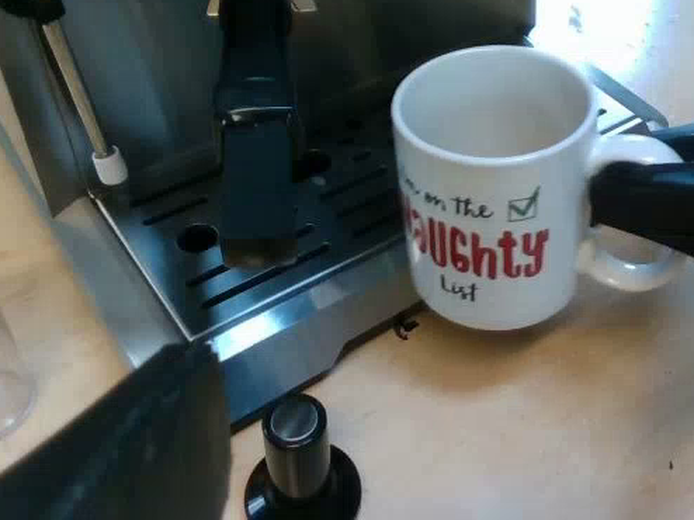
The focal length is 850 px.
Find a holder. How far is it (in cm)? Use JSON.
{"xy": [254, 127], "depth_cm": 25.2}
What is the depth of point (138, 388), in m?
0.10
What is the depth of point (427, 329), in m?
0.44
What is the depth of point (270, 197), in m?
0.23
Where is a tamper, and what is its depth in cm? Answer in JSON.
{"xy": [298, 450], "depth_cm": 31.8}
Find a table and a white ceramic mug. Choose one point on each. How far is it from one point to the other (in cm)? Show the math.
Table: pixel (616, 408), depth ≈ 41.5 cm
White ceramic mug: pixel (492, 197), depth ≈ 30.9 cm
Offset across the image ≈ 12.1 cm
Depth offset = 41.5 - 30.9 = 10.6 cm
Total distance = √(offset across the image² + depth offset²) = √(12.1² + 10.6²) = 16.1 cm
